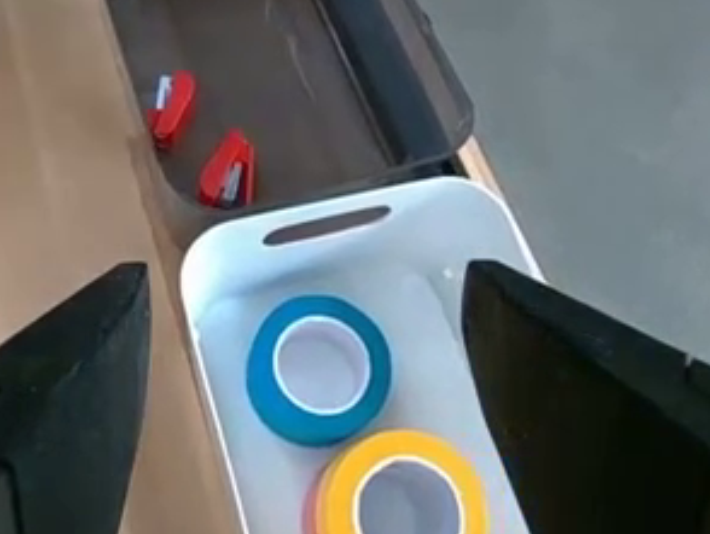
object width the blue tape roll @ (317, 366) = 0.06m
